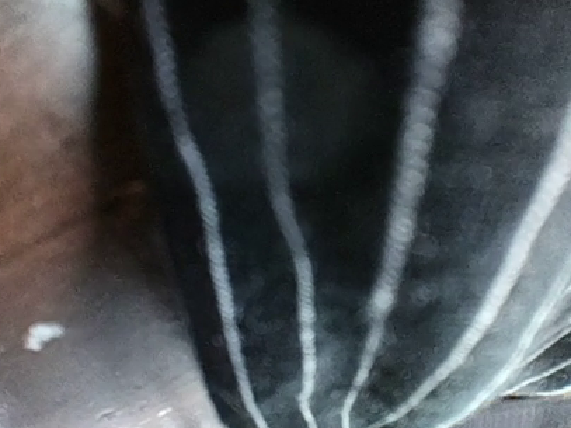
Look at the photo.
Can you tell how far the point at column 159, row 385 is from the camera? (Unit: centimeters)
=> 7.2 cm
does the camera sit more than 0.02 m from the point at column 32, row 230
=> yes
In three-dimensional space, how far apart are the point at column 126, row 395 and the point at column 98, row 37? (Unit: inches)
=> 2.4 in
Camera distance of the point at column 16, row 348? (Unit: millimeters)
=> 40 mm
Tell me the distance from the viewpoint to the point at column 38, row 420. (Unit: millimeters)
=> 56 mm
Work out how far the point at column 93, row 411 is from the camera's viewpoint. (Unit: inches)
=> 2.5 in
